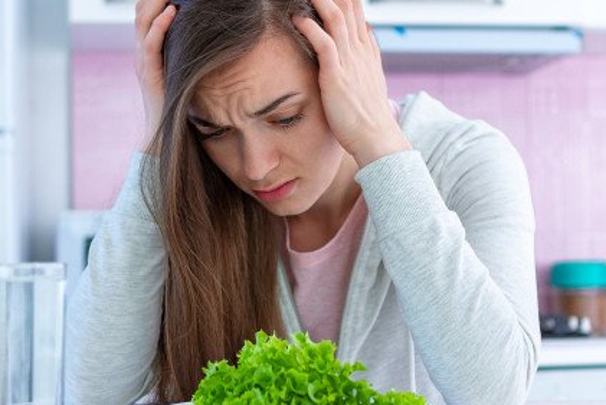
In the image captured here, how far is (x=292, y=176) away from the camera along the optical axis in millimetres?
1294

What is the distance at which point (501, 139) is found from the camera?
1413 millimetres

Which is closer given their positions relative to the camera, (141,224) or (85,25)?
(141,224)

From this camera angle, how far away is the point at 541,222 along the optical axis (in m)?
3.00

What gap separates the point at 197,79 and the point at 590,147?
80.9 inches

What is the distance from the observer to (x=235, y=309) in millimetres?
1368

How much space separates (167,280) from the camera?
1.35 meters

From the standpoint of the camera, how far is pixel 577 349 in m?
2.37

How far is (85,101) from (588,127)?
139cm

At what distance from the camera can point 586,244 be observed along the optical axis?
9.86 feet

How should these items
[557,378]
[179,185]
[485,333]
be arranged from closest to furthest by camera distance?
[485,333] < [179,185] < [557,378]

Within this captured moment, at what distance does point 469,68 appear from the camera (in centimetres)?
299

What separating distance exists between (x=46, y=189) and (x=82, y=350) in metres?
1.56

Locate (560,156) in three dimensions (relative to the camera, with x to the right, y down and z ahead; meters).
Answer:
(0.72, -0.13, 3.02)

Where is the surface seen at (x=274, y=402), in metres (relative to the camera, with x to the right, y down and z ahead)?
(-0.02, 0.15, 0.83)

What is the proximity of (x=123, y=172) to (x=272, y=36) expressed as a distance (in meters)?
1.62

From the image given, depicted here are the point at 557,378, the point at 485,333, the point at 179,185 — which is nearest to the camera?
the point at 485,333

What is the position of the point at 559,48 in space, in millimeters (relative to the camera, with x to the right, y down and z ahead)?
(626, -376, 2642)

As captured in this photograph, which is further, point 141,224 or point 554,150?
point 554,150

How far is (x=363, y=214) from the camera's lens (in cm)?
153

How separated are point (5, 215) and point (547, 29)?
1.39 m

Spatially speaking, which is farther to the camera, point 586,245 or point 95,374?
point 586,245

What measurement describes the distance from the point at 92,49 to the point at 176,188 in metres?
1.57
